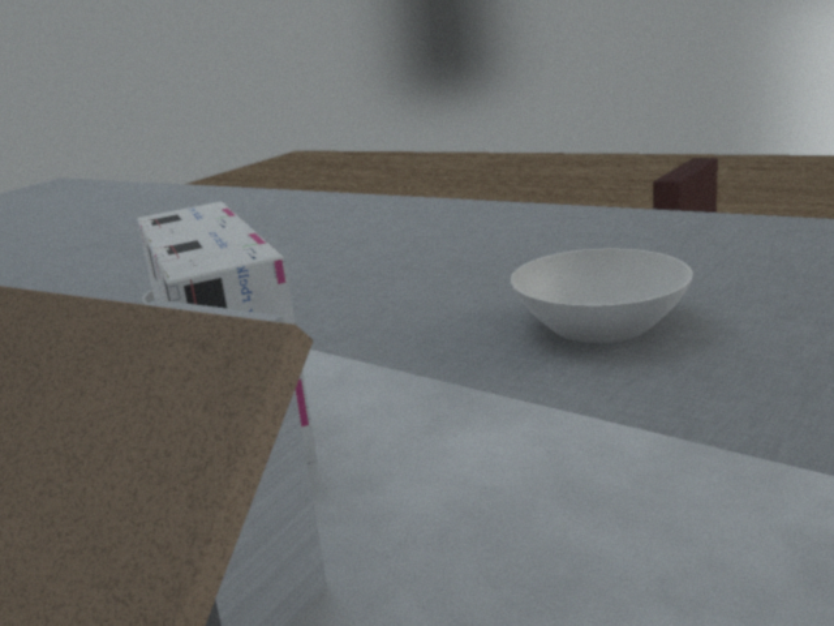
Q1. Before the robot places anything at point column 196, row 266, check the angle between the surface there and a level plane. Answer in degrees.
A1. 0

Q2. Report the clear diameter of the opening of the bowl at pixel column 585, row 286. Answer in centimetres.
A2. 8.5

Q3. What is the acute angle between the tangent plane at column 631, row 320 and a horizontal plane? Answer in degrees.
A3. 55

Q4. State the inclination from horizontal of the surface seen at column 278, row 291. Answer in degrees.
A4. 90

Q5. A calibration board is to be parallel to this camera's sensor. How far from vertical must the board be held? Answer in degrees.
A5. 21

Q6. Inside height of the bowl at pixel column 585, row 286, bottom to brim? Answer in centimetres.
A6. 2.4

